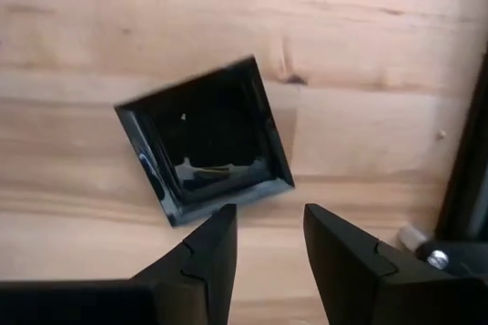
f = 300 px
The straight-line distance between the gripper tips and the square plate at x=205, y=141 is 0.05 m.
